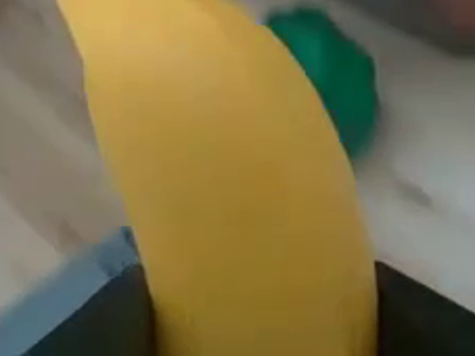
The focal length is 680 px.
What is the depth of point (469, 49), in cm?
23.9
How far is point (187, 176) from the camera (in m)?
0.084
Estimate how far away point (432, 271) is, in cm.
22.4
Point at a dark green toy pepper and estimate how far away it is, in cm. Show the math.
Position in the image: (335, 61)
Endpoints: (298, 8), (373, 129)
Size in the image = sqrt((373 - 298)^2 + (129 - 8)^2) = 142 px
Real size ≈ 4.9 cm
Distance = focal length * real size / size in the image = 680 * 4.9 / 142 = 23.5 cm
